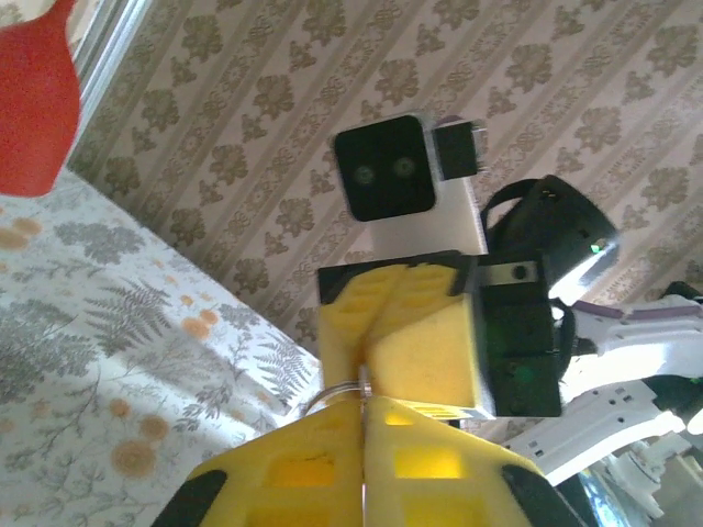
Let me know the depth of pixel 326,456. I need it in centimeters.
Approximately 7.0 cm.

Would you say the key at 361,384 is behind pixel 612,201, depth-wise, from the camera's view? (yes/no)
No.

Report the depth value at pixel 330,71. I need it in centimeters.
Approximately 65.5 cm.

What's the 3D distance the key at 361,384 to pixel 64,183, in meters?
Approximately 0.714 m.

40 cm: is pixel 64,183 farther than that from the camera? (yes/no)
Yes.

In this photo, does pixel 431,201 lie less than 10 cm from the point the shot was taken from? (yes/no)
No.

